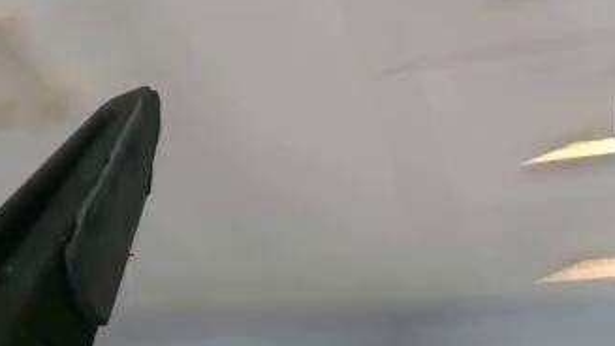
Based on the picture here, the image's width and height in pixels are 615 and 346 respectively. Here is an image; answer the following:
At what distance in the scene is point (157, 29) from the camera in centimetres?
59.3

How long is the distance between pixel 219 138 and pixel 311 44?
0.17 m

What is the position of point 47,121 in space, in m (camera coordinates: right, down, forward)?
(-0.290, -0.059, 0.711)

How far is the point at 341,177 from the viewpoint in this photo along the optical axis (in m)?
0.72

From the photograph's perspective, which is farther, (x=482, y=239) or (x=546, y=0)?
(x=482, y=239)

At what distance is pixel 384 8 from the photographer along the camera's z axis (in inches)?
21.33

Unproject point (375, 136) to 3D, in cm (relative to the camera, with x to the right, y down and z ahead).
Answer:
(7.3, -4.0, 66.0)

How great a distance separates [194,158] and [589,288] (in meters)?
0.54

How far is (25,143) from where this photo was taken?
0.74 metres

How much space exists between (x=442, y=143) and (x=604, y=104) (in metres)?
0.17

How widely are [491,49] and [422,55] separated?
0.07 m

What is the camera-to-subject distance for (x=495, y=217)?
28.70 inches

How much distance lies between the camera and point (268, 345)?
1.08m

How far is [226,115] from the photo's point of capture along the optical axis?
66.6 cm

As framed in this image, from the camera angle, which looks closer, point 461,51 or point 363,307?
point 461,51

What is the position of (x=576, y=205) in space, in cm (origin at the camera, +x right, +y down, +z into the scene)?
(31.0, 3.8, 69.8)

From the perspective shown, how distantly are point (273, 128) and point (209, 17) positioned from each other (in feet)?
0.48

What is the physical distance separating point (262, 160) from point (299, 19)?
7.92 inches

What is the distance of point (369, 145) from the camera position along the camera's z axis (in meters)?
0.67

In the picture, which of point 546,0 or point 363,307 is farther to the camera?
point 363,307

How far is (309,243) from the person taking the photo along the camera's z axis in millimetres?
818
